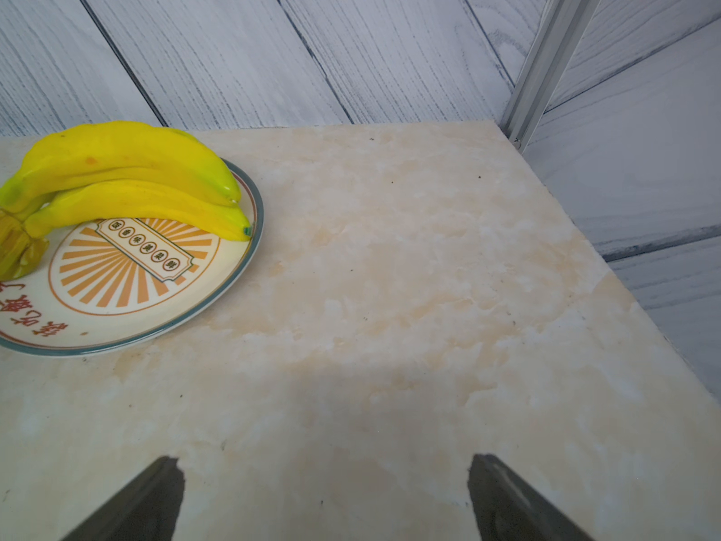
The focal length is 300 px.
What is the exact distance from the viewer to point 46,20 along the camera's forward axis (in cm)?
27.8

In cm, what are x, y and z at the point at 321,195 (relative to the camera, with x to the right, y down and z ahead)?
(-3.8, -6.4, 28.2)

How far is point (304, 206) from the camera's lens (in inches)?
10.58

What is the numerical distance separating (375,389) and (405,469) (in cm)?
4.0

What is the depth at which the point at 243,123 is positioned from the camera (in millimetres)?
367

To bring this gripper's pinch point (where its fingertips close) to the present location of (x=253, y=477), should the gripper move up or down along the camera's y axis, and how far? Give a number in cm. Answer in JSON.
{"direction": "down", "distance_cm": 4.2}

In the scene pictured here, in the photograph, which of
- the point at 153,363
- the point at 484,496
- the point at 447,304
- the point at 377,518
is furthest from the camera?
the point at 447,304

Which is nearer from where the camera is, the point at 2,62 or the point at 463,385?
the point at 463,385

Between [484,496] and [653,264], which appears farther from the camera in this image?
[653,264]

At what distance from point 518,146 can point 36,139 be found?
55.9cm

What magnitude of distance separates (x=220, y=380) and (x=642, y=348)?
268mm

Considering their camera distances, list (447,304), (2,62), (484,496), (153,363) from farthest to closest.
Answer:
1. (2,62)
2. (447,304)
3. (153,363)
4. (484,496)

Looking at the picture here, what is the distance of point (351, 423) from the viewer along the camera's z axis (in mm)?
164

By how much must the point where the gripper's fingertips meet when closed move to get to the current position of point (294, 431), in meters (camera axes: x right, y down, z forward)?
(-0.026, 0.027, 0.065)

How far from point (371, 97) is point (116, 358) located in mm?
361

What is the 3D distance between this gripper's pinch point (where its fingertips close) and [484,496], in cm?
4.5

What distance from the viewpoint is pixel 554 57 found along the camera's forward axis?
0.354 meters

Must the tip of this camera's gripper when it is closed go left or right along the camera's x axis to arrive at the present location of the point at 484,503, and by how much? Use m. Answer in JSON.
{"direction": "right", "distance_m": 0.044}

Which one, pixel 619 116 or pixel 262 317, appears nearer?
pixel 262 317

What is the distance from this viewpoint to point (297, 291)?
0.213 meters

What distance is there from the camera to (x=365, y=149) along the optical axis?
336mm

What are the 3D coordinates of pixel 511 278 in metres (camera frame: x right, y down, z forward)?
(0.111, 0.006, 0.241)

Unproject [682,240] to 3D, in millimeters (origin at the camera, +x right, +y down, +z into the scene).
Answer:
(264, -22, 283)

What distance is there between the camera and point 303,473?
14.7cm

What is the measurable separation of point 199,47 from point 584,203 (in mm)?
436

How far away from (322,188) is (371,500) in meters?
0.230

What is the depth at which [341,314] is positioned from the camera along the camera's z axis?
20.5 cm
